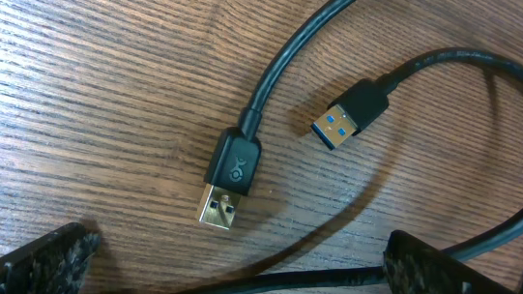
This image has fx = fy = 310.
Input: The USB plug at x=361, y=103 less wide than 3 centimetres? Return a boolean.
Output: true
Input: How much distance separates the camera from the USB plug at x=361, y=103, in centimetres? Round it.
Output: 11 centimetres
